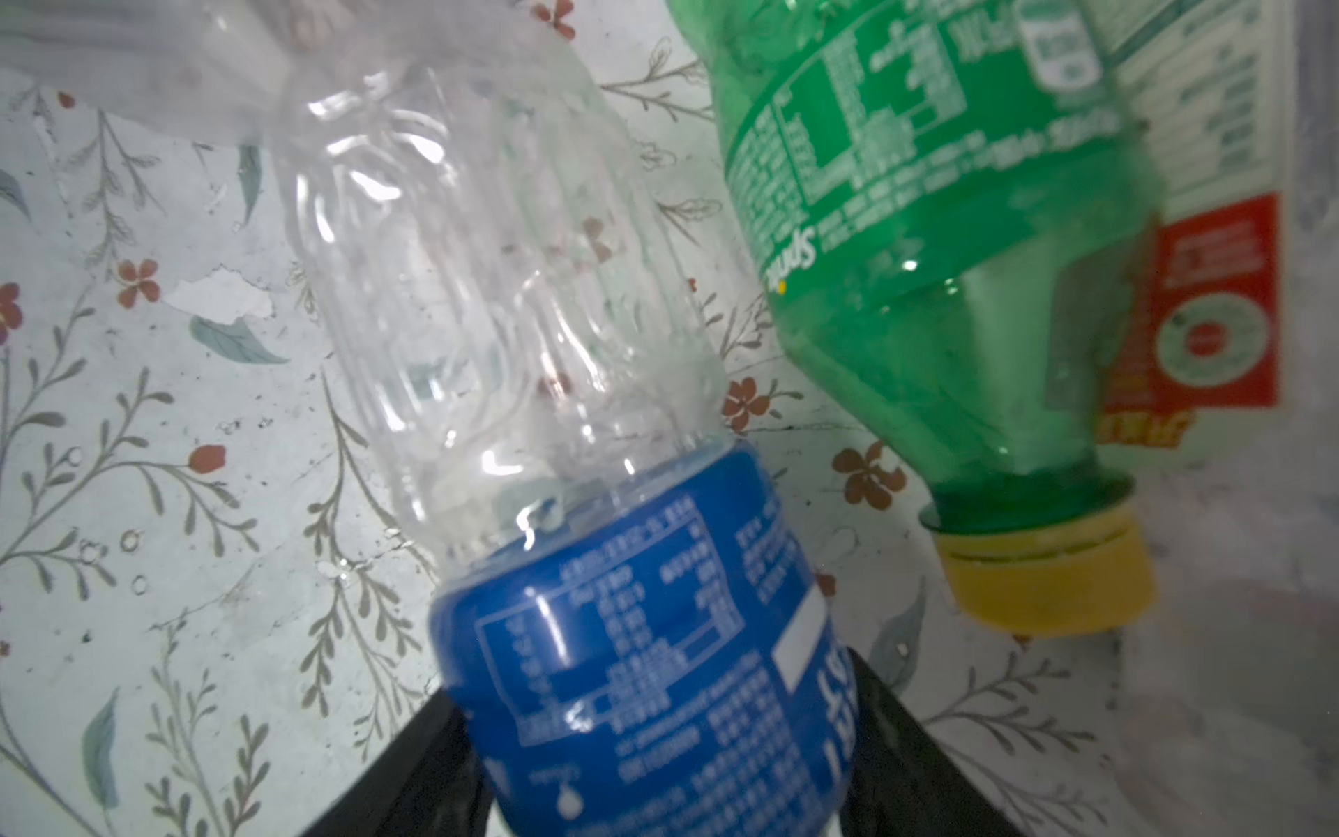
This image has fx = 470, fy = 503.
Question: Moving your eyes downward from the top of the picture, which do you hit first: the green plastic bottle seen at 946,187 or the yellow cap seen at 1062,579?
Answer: the green plastic bottle

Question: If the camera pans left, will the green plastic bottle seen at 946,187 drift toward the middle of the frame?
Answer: no

